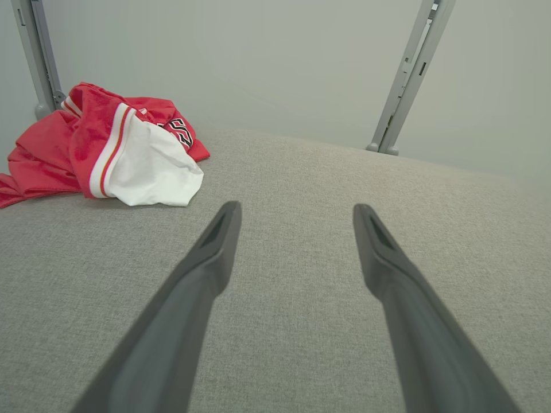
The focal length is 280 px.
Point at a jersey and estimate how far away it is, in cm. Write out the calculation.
Position in the image: (93, 143)
Edge pixels: (94, 85), (96, 198)
Size in pixels = sqrt((96 - 94)^2 + (198 - 85)^2) = 113 px
Actual size ≈ 11.9 cm
Distance = focal length * actual size / size in pixels = 280 * 11.9 / 113 = 29.5 cm
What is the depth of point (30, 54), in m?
0.64
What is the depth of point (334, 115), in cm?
86.0
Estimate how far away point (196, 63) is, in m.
0.78
